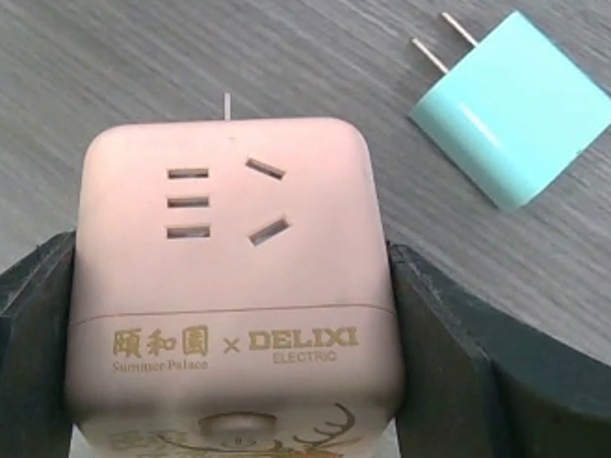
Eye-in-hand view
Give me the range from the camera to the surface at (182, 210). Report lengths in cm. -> 13.0
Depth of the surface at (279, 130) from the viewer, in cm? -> 13.9
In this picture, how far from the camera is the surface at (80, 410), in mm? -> 119
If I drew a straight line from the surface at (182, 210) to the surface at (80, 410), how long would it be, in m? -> 0.038
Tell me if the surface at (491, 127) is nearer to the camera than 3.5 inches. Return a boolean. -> False
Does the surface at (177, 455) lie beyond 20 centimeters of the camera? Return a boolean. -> False
